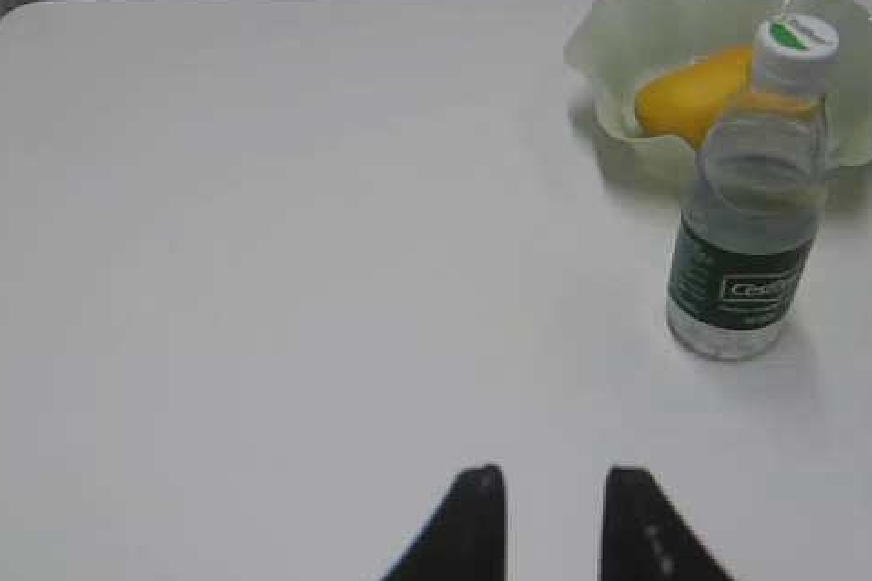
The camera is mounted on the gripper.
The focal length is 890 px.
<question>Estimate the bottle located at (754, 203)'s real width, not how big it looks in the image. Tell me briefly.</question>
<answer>About 2.2 inches, judging by the image.</answer>
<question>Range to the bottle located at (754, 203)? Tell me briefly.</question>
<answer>Roughly 14.8 inches from the viewpoint.</answer>
